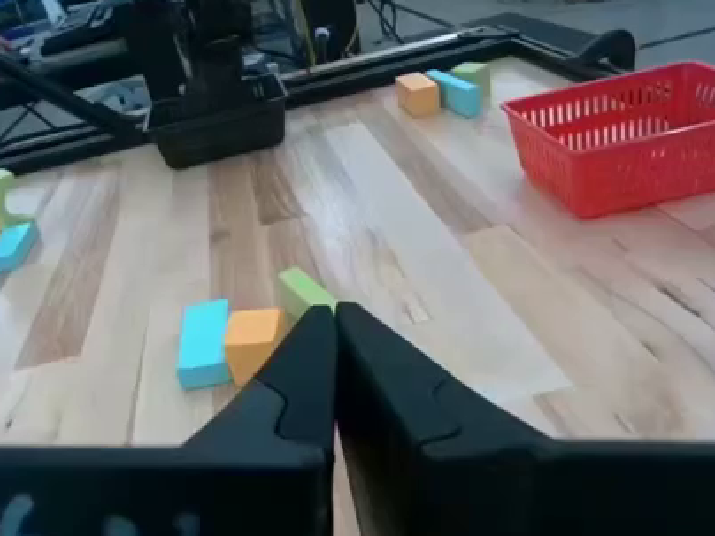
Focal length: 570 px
The light-blue block located at x=202, y=363, left of the hand or right of it? left
What's the approach distance from the fingertips to the light-blue block located at x=202, y=363, in m? No need to be exact. Number only. 0.17
In the gripper's camera frame: up or down to point at the light-blue block located at x=202, y=363? down
